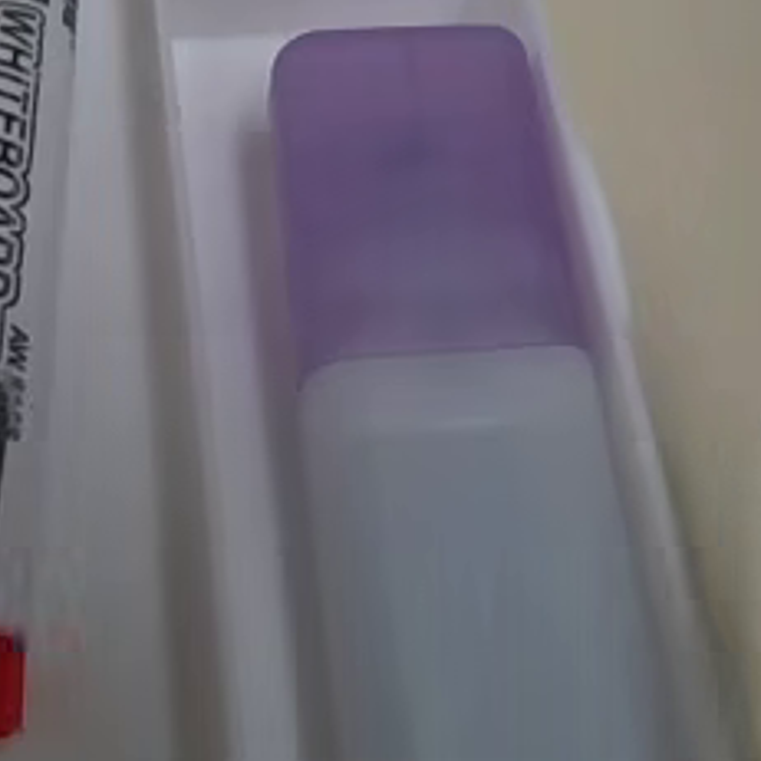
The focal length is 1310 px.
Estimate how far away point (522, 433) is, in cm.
11.7
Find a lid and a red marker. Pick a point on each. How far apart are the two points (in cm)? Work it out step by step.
Lid: at (423, 232), depth ≈ 12.2 cm
Red marker: at (8, 60), depth ≈ 13.2 cm
Difference in the image plane ≈ 4.5 cm
Depth difference = 13.2 - 12.2 = 1.0 cm
Straight-line distance = √(difference in the image plane² + depth difference²) = √(4.5² + 1.0²) = 4.6 cm
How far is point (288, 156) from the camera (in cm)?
12.9
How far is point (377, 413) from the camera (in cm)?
11.7
